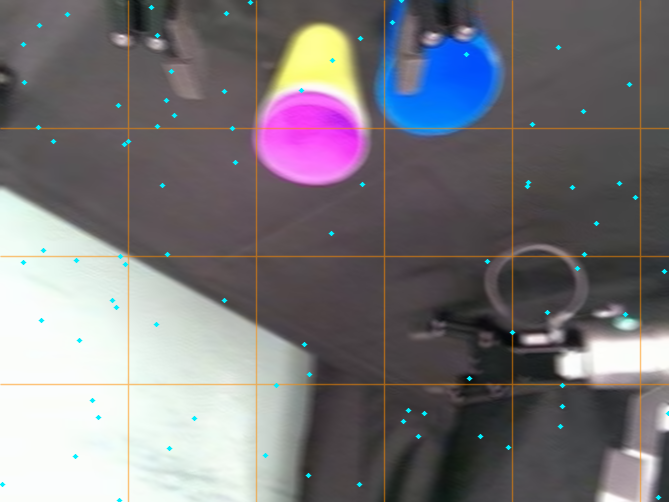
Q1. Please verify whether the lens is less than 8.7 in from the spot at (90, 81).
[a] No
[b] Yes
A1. a

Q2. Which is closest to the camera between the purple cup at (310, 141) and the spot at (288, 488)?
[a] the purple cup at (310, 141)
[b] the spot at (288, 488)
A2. a

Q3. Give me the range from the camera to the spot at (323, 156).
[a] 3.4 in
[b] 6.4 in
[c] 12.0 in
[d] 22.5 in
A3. c

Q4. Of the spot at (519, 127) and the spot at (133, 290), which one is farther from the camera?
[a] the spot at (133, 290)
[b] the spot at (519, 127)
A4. a

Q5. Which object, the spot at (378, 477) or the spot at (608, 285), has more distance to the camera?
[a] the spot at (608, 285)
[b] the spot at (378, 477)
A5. b

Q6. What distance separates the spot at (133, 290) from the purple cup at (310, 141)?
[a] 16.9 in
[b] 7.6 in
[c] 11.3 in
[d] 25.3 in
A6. d

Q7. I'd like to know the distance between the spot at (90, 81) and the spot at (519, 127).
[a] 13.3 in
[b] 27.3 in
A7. a

